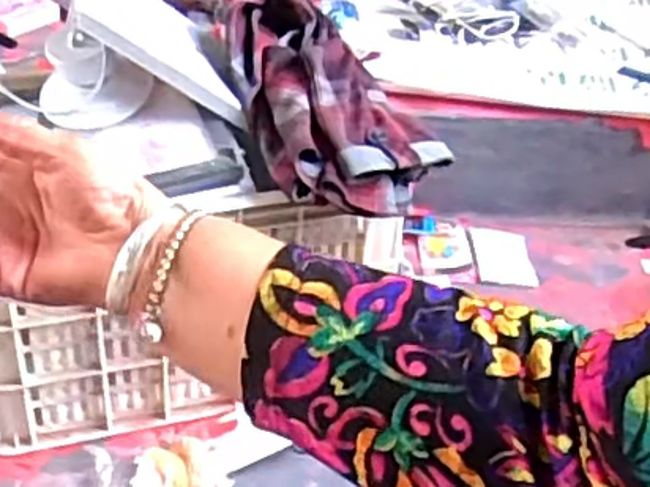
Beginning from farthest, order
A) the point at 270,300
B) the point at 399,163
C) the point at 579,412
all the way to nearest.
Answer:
1. the point at 399,163
2. the point at 270,300
3. the point at 579,412

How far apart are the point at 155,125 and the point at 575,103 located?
723mm

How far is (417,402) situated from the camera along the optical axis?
1.221ft

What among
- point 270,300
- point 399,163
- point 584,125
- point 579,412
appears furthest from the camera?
point 584,125

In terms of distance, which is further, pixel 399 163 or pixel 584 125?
pixel 584 125

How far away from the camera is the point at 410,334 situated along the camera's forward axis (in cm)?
38.3

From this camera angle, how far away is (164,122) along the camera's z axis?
3.224 feet

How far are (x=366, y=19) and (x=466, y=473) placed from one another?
1358mm

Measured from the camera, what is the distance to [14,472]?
0.99m

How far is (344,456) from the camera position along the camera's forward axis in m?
0.39

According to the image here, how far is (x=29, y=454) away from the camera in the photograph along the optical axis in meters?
1.01

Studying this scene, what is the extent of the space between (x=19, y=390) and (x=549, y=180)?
86.8cm

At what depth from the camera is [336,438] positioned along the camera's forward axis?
0.39m

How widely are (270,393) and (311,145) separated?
52.2 centimetres

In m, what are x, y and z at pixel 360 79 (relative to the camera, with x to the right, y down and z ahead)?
(0.040, -0.187, 1.011)

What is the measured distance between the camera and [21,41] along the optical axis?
1513 mm

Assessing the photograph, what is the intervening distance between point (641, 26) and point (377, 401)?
149.2 cm

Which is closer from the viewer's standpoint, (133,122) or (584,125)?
(133,122)

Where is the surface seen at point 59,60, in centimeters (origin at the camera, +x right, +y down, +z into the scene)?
(-28.7, -19.8, 95.8)

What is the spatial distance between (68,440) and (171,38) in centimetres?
47.2

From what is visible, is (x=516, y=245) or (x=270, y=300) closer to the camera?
(x=270, y=300)

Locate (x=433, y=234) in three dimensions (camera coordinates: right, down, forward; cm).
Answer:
(16.9, -1.6, 141.7)

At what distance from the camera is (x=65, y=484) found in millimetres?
981
